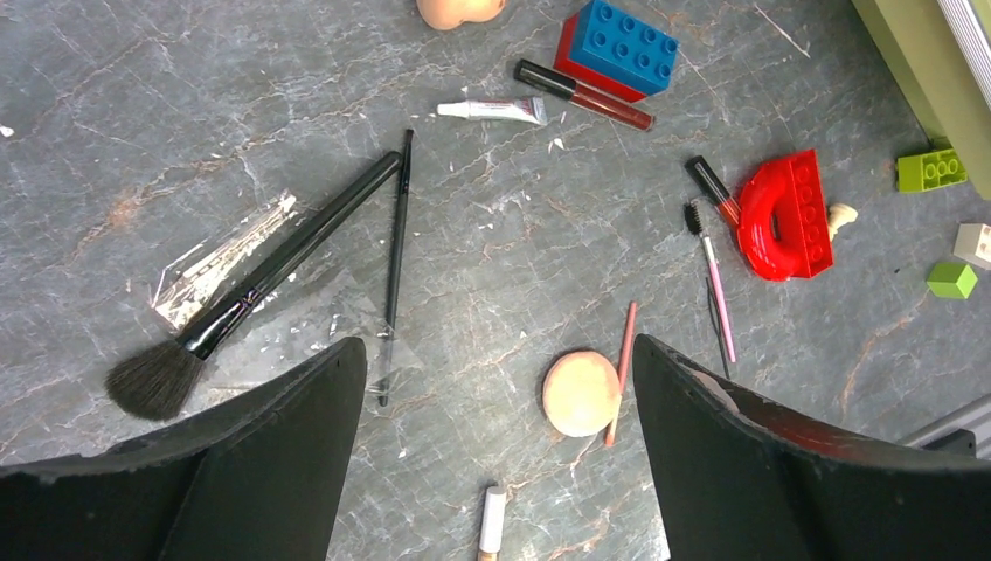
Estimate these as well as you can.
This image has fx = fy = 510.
### How far to the side of the end effector does the small white tube near <525, 110> lie? A rough figure will do.
Right 17 millimetres

### Are my finger tips less than 300 millimetres off from the blue brick near <621, 47>? Write 1 for yes and 0 for no.
1

### What depth would a depth sensor at the camera report for the small white tube near <525, 110>? A rough figure will do.
Roughly 315 millimetres

### what depth is the dark red lip tube near <538, 76> at
A rough figure will do.
Roughly 311 millimetres

### How far away is the thin pink pencil near <631, 316> from the hand's fingertips? A rough figure will do.
Roughly 232 millimetres

### How far do I shift left or right to line up with the dark red lip tube near <538, 76>? A rough figure will do.
Right 25 millimetres

